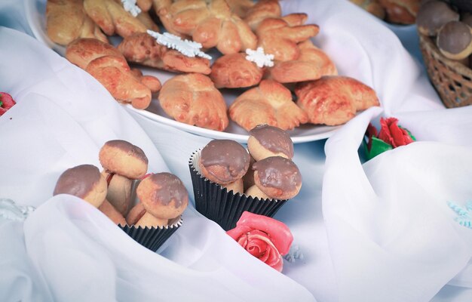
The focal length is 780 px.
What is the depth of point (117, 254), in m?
0.45
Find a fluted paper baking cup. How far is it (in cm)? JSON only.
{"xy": [225, 199], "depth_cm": 51.3}
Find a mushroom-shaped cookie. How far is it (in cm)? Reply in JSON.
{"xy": [121, 171], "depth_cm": 47.0}
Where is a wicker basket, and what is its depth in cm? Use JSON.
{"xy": [446, 75], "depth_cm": 68.0}
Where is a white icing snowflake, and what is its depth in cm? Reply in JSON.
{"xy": [179, 44], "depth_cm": 63.3}
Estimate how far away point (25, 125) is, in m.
0.51
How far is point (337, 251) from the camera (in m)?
0.49
